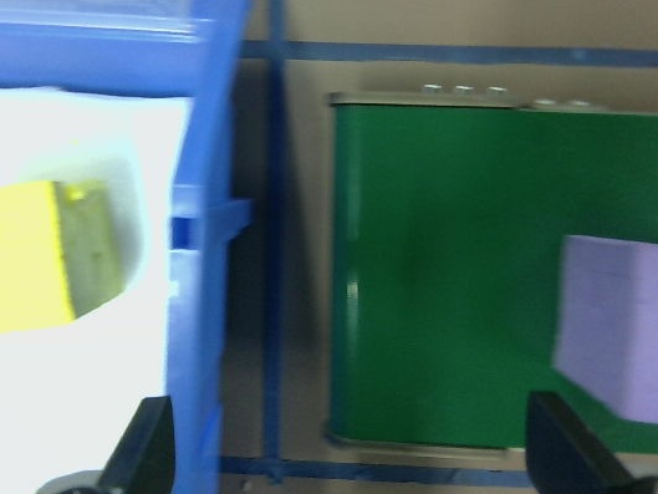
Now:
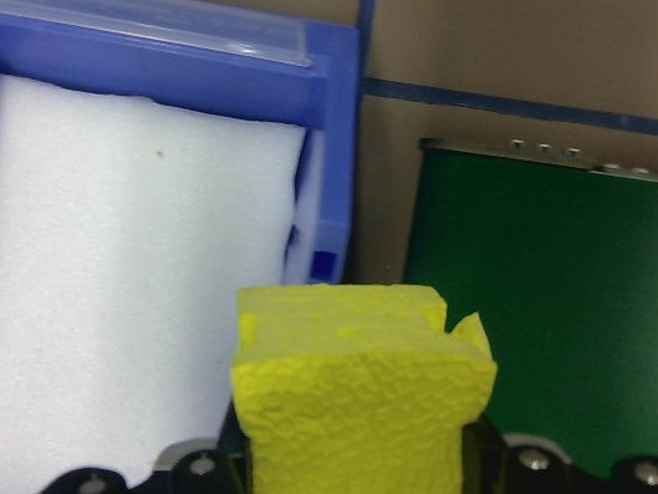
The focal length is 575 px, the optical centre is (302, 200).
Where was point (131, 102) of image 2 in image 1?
[40, 94]
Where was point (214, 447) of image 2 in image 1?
on the gripper
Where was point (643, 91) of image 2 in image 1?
[597, 19]
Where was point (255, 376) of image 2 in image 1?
moved
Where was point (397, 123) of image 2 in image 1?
[326, 86]
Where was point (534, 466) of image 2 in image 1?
on the gripper
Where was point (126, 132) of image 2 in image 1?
[38, 124]
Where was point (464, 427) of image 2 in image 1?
on the gripper
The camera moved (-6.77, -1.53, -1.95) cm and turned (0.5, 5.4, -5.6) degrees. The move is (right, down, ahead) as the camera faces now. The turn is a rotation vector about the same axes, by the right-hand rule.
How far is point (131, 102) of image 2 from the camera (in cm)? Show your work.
Match in image 1: (40, 94)
Lens distortion: small
Corrected for the turn = (40, 94) rotated by (-0.5, -5.4, 5.6) degrees = (-16, 65)
Shift in x = -16 - 131 = -147 px
Pixels from centre = -16 - 302 = -318 px
Depth = (focal length * move right - pixels from centre * move ahead) / shift = (575 * (-6.77) - (-318) * (-1.95)) / (-147) = (-3892.75 - 620.1) / (-147) = -4512.85 / (-147) = 30.7 cm
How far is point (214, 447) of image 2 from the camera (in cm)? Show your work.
Match in image 1: it moves with the camera, so can't triangulate
Depth by eye: about 11.9 cm
